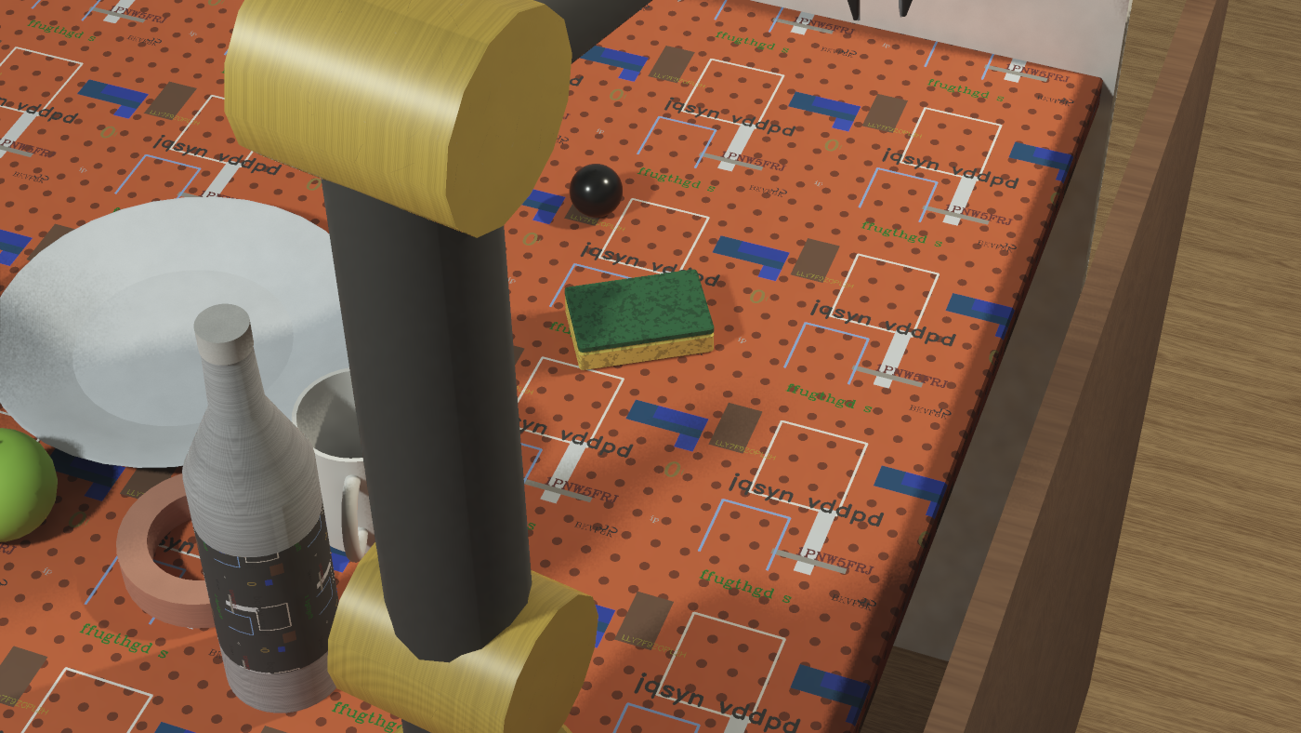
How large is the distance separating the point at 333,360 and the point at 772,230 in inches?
13.58

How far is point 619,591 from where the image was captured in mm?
1555

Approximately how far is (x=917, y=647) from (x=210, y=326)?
1.337m

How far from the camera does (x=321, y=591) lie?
1.436 metres

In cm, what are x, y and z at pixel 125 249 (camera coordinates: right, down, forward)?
(-38.3, -8.5, 176.4)

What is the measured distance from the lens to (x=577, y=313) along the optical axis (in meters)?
1.697

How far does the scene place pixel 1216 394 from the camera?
2750 mm

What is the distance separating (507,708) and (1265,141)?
204.8 cm

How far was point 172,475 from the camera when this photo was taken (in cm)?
162.7

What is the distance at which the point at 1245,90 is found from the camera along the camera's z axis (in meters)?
3.126

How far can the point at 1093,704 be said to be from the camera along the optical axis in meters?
2.451

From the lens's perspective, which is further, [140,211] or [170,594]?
[140,211]

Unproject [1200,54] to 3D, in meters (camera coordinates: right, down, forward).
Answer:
(0.386, -0.219, 1.695)

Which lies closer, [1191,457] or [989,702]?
[989,702]

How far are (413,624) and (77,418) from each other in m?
0.496

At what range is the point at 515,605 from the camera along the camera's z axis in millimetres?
1255

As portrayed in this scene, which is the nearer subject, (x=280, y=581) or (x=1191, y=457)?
(x=280, y=581)

